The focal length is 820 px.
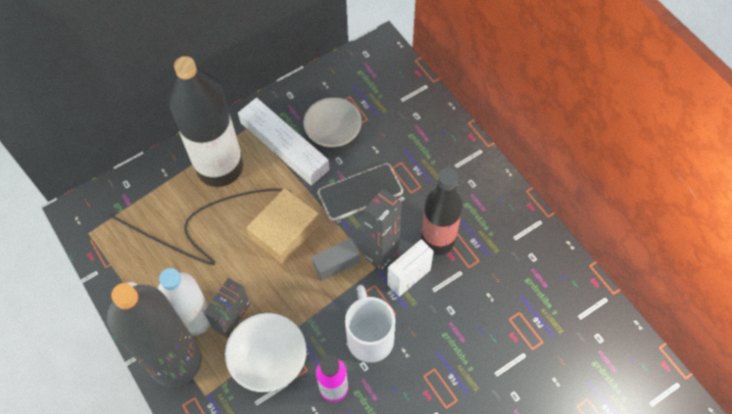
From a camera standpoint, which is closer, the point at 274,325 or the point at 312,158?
the point at 274,325

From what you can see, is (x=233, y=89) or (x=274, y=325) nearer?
(x=274, y=325)

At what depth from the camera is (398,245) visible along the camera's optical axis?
4.604ft

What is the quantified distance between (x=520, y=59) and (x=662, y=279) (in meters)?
0.45

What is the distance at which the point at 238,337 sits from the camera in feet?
4.41

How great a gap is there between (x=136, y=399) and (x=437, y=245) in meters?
1.22

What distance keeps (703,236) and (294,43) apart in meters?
1.00

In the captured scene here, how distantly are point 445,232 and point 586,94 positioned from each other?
0.32m

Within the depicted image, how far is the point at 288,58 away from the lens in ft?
6.20

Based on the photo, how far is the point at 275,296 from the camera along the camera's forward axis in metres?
1.40

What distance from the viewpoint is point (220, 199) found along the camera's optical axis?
4.854 ft

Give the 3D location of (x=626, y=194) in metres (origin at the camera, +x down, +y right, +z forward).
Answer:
(-0.021, 0.432, 1.364)

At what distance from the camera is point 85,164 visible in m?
1.76

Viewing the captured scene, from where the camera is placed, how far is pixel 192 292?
1.26m

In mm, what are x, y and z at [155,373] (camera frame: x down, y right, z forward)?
(256, -324, 1261)

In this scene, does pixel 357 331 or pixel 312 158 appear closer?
pixel 357 331

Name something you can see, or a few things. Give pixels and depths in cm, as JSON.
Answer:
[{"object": "box", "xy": [283, 225], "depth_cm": 141.4}, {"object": "phone", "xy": [358, 191], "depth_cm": 148.0}, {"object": "bottle", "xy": [442, 213], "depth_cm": 129.8}, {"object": "mug", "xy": [369, 328], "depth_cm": 136.9}]

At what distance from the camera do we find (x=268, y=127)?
151.0 cm
